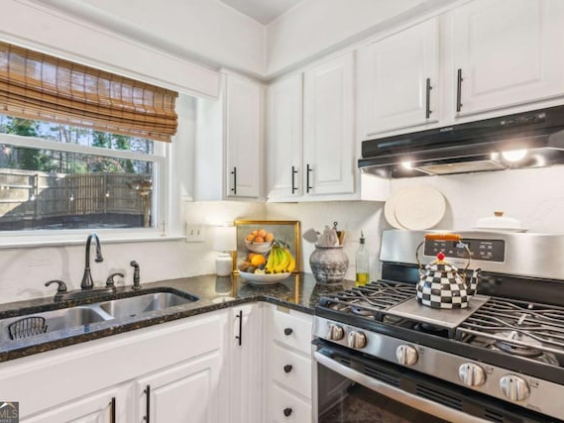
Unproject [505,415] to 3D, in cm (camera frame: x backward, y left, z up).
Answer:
(-87, -57, -52)

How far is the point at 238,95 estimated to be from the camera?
203cm

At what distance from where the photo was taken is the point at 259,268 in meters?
2.01

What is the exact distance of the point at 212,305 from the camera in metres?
1.46

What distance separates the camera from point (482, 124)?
4.04 ft

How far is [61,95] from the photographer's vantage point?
157cm

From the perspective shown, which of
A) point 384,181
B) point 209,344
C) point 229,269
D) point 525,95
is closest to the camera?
point 525,95

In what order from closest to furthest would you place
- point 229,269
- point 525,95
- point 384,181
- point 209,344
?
1. point 525,95
2. point 209,344
3. point 384,181
4. point 229,269

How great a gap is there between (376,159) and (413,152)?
0.18 meters

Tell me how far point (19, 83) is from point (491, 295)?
2.25 meters

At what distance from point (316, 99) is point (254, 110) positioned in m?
0.45

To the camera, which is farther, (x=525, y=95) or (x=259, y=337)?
(x=259, y=337)

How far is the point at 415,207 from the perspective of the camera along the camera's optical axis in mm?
1713

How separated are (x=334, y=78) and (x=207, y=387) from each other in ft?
5.39

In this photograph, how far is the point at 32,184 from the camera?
160 cm

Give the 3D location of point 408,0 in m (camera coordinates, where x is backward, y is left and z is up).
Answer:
(-1.45, -0.55, 0.91)

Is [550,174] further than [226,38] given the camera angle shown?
No

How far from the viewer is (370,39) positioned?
1.65 meters

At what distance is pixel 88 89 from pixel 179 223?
0.88 meters

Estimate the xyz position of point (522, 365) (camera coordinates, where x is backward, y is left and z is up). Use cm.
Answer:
(-86, -61, -39)

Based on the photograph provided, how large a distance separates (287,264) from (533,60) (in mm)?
1506

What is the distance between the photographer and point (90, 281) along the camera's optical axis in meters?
1.63

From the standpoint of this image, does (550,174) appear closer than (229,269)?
Yes
